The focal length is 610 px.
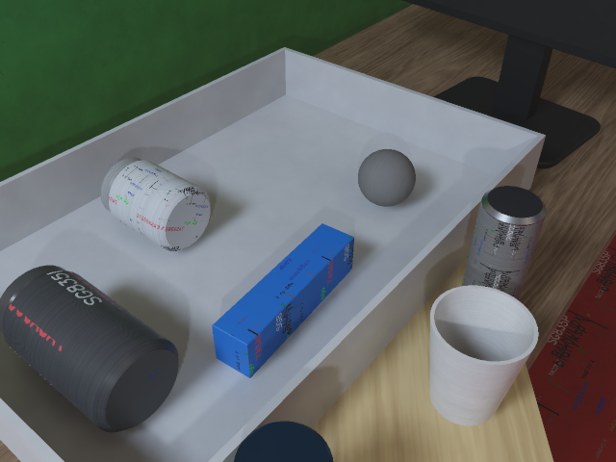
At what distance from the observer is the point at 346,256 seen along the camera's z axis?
0.613 metres

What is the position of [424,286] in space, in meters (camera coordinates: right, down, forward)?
(0.111, 0.053, 0.583)

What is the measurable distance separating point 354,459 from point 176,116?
0.490 meters

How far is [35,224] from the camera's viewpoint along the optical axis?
68.1cm

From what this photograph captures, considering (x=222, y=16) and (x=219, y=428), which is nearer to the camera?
(x=219, y=428)

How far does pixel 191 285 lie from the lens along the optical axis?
62.1 cm

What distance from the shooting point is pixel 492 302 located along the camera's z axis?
0.494 meters

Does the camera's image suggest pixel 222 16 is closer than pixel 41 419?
No

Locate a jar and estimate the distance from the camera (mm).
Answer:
[156,203], 617 mm

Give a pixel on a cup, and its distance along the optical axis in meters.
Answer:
(480, 337), 0.515 meters

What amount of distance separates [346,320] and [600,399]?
3.247 feet

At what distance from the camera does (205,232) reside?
686 millimetres

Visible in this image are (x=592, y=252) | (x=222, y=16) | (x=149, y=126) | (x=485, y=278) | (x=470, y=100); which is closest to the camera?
(x=485, y=278)

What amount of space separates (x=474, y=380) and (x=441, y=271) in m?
0.171

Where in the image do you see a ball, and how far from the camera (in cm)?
[386, 177], 68.1 cm

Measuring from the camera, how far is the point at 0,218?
644 mm

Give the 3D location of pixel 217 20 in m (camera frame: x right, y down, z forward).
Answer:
(-0.157, -0.363, 1.060)

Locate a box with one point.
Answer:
[282, 300]

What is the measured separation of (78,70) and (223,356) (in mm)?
551

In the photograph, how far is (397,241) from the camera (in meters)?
0.677

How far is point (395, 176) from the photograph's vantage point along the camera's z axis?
68.1cm
